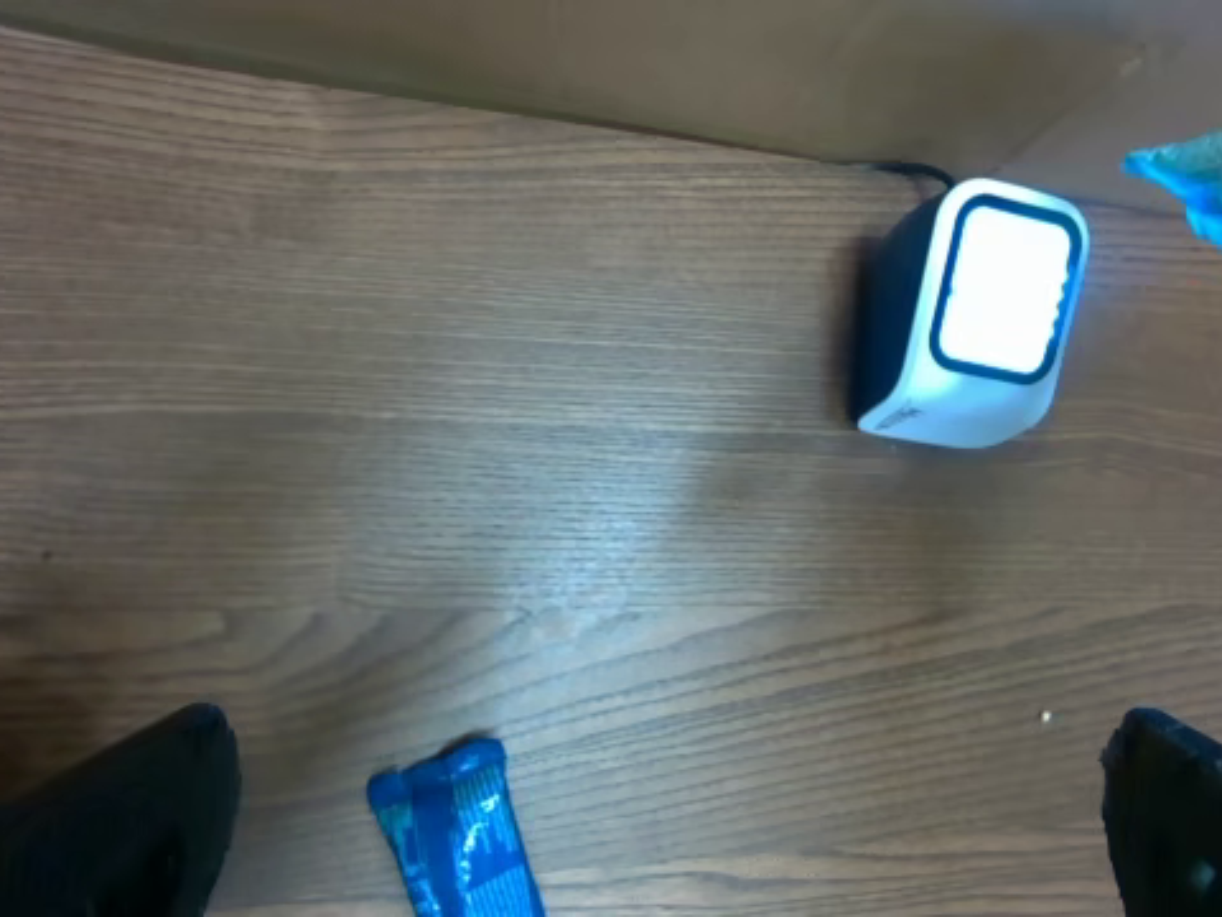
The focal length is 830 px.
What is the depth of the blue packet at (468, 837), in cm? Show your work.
Actual size ≈ 5.1 cm
Endpoints: (397, 855), (516, 826)
Size in pixels = √((516 - 397)² + (855 - 826)²) = 122 px
Distance = focal length · actual size / size in pixels = 830 · 5.1 / 122 = 34.7 cm
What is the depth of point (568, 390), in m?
0.418
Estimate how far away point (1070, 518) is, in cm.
49.1
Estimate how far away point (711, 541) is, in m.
0.427
